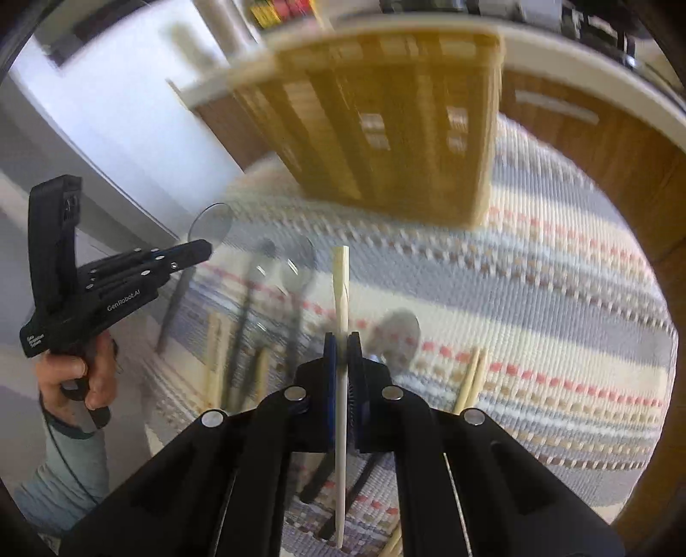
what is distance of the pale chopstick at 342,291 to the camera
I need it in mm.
135 mm
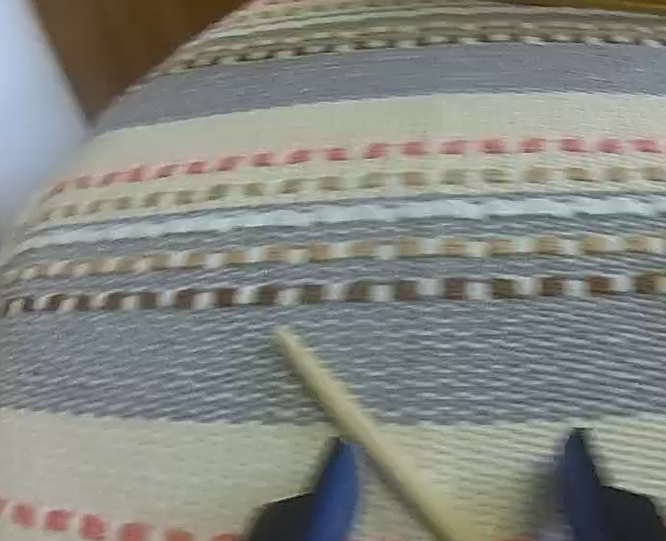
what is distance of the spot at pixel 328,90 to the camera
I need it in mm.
219 mm
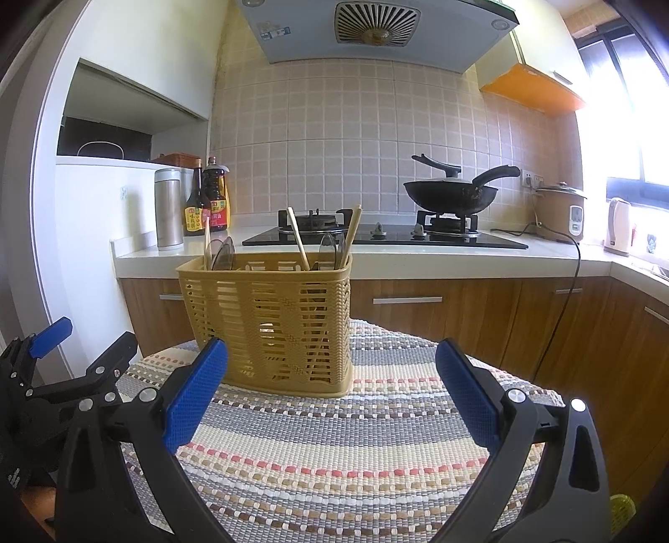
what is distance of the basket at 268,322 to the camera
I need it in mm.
236 mm
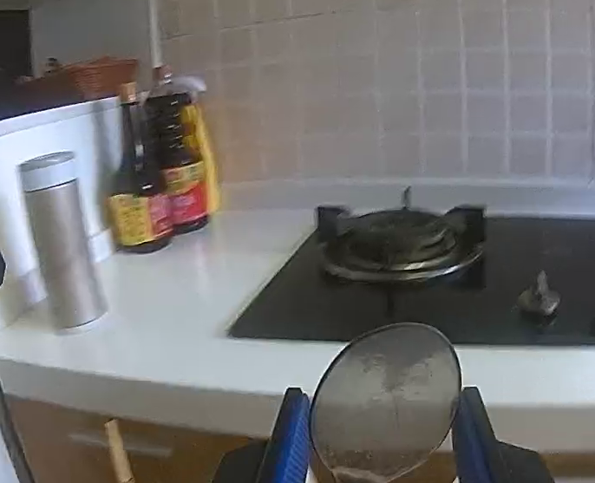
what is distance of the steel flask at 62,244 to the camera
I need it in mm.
563 mm
